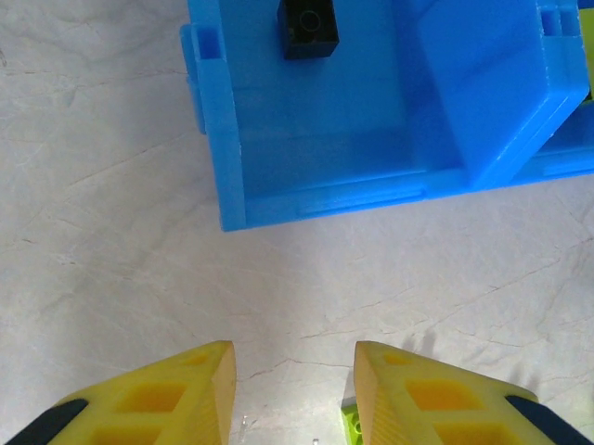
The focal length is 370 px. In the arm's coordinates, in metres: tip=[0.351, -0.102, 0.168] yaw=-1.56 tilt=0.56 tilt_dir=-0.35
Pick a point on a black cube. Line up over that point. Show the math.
Black cube: pixel (308, 27)
Going straight down, the gripper lands at: (244, 292)
Offset right in the image ~ 0.038 m
Offset up in the image ~ 0.166 m
Image right, in the arm's axes = (cos(yaw), sin(yaw)) = (cos(-1.56), sin(-1.56)) = (0.011, -1.000)
Image up, in the arm's axes = (-sin(yaw), cos(yaw)) = (1.000, 0.011)
Move = offset right * image right + offset up * image up = 0.038 * (0.011, -1.000) + 0.166 * (1.000, 0.011) = (0.166, -0.036) m
Target = tip + move = (0.351, -0.102) + (0.166, -0.036) = (0.517, -0.138) m
Distance to move = sqrt(0.166**2 + (-0.036)**2) = 0.170 m
Lined up already (within 0.02 m)? 0.170 >= 0.02, so no
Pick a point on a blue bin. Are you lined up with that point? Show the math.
Blue bin: pixel (440, 97)
Going straight down, the gripper lands at: (244, 292)
Offset right in the image ~ 0.116 m
Offset up in the image ~ 0.120 m
Image right, in the arm's axes = (cos(yaw), sin(yaw)) = (cos(-1.56), sin(-1.56)) = (0.011, -1.000)
Image up, in the arm's axes = (-sin(yaw), cos(yaw)) = (1.000, 0.011)
Move = offset right * image right + offset up * image up = 0.116 * (0.011, -1.000) + 0.120 * (1.000, 0.011) = (0.121, -0.115) m
Target = tip + move = (0.351, -0.102) + (0.121, -0.115) = (0.472, -0.217) m
Distance to move = sqrt(0.121**2 + (-0.115)**2) = 0.167 m
Lined up (within 0.02 m)? 0.167 >= 0.02, so no
